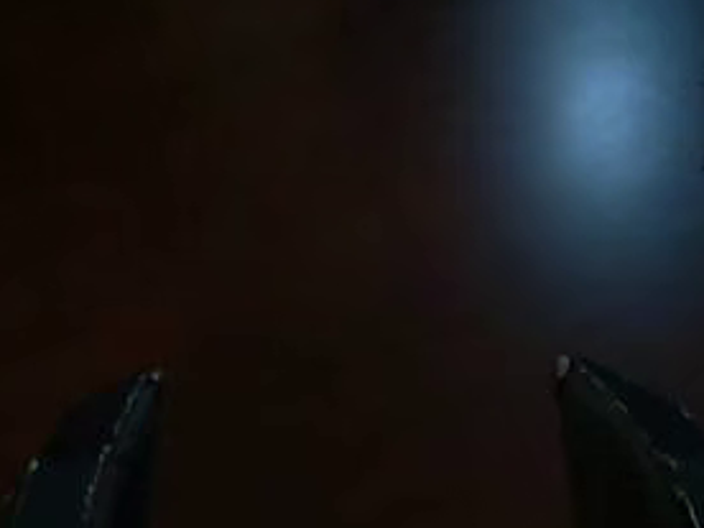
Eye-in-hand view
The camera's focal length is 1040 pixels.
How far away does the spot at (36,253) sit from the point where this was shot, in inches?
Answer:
Approximately 13.8 inches.
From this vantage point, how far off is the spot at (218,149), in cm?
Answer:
Approximately 37.1 centimetres.
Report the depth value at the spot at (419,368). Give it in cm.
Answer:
Approximately 28.0 centimetres.
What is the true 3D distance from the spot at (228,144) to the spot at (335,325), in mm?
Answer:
Approximately 104 millimetres.
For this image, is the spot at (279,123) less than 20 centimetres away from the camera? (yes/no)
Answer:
No.
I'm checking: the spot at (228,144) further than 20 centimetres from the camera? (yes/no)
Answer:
Yes.
